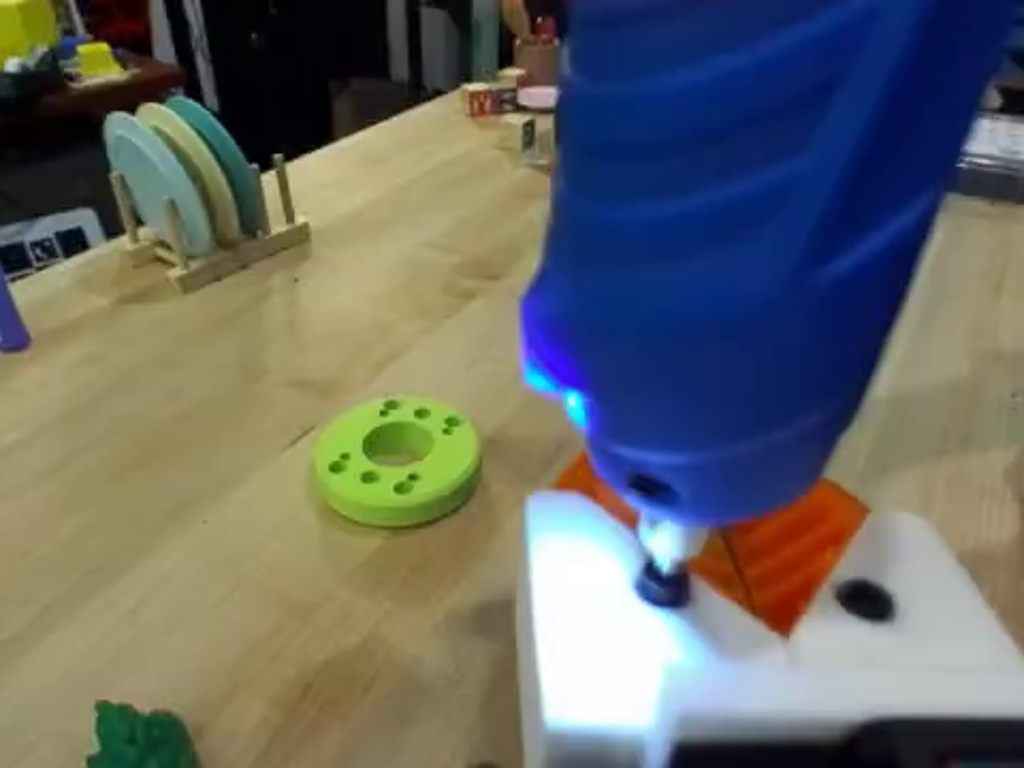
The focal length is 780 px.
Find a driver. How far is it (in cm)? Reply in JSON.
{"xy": [754, 235], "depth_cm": 10.0}
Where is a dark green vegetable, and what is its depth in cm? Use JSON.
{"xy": [137, 734], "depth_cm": 27.5}
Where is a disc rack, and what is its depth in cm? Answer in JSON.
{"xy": [201, 182], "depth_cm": 56.1}
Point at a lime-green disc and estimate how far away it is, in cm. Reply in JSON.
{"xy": [397, 461], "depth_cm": 42.9}
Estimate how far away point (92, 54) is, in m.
1.471
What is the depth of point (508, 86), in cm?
95.4
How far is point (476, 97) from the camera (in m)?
0.927
